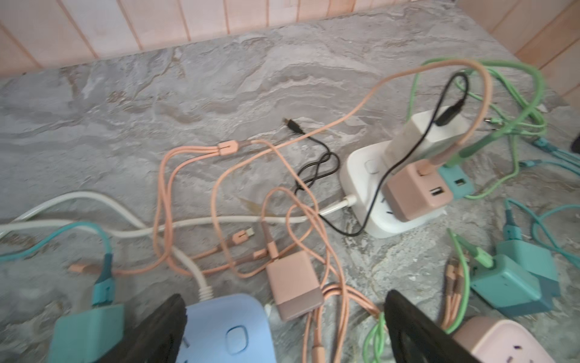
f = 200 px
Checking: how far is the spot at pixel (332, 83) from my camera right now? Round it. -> ~32 centimetres
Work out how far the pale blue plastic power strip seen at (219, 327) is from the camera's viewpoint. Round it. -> ~16 centimetres
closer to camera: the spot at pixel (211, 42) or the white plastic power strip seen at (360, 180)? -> The white plastic power strip seen at (360, 180)
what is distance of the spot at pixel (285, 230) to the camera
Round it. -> ~23 centimetres
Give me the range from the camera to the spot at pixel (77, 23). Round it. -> ~28 centimetres
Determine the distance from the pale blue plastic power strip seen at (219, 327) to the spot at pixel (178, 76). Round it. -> ~30 centimetres
